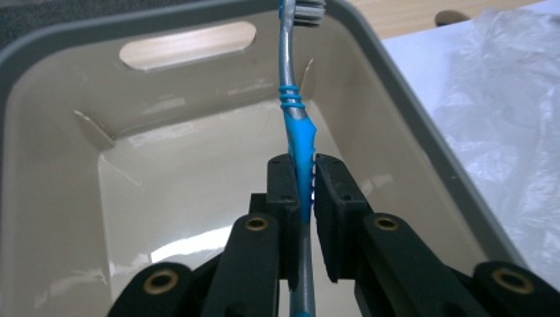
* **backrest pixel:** no backrest in view
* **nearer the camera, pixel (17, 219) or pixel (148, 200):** pixel (17, 219)
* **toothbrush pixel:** (296, 124)
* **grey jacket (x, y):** grey jacket not visible
